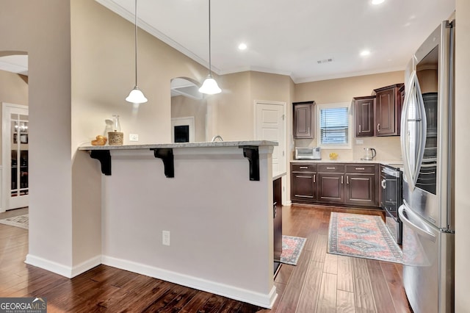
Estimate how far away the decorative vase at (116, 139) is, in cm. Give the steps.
Edges: (107, 138), (123, 138)
Physical size ≈ 16.3 cm
Size in pixels = 123 − 107 = 16 px
Focal length ≈ 240 px
Distance from the camera = focal length × physical size / size in pixels = 240 × 16.3 / 16 = 244.5 cm
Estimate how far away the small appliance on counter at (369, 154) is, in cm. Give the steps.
Edges: (361, 159), (375, 149)
Physical size ≈ 38.7 cm
Size in pixels = √((375 − 361)² + (159 − 149)²) = 17 px
Distance from the camera = focal length × physical size / size in pixels = 240 × 38.7 / 17 = 546.4 cm
